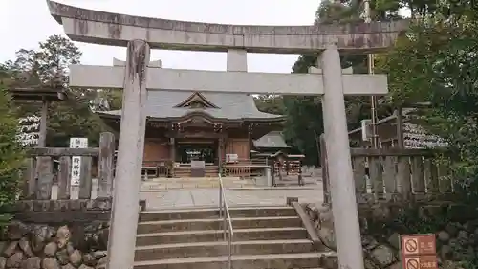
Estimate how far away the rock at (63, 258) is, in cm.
507.4
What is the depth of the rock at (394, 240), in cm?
548.8
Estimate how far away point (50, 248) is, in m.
5.09
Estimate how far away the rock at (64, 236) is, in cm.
516.8
